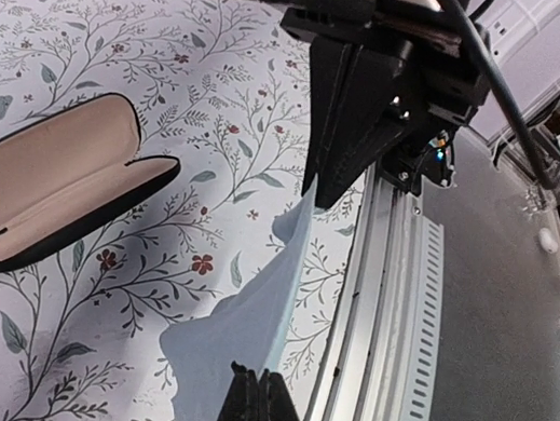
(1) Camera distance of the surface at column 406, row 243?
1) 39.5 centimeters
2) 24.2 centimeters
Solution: 1)
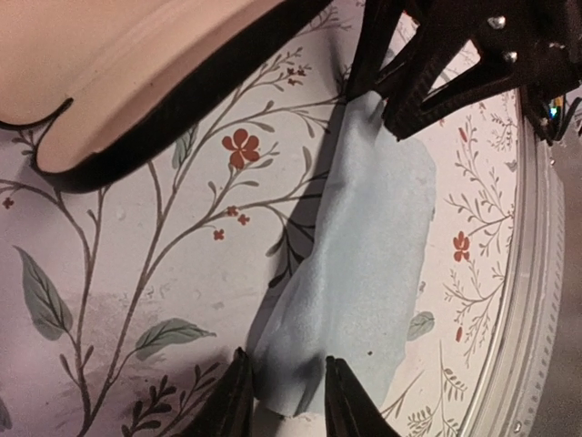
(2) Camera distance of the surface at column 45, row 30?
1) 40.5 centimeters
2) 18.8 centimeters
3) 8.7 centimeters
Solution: 3)
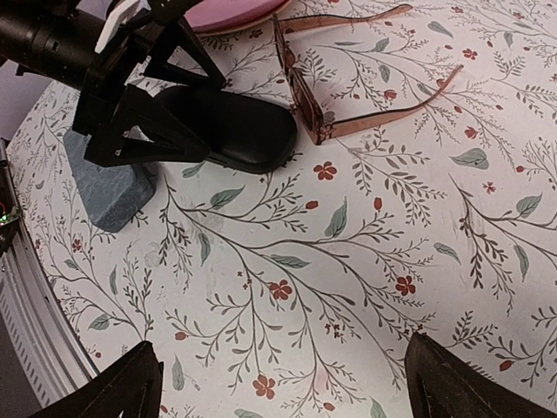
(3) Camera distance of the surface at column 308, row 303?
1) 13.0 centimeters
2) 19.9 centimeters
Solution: 2)
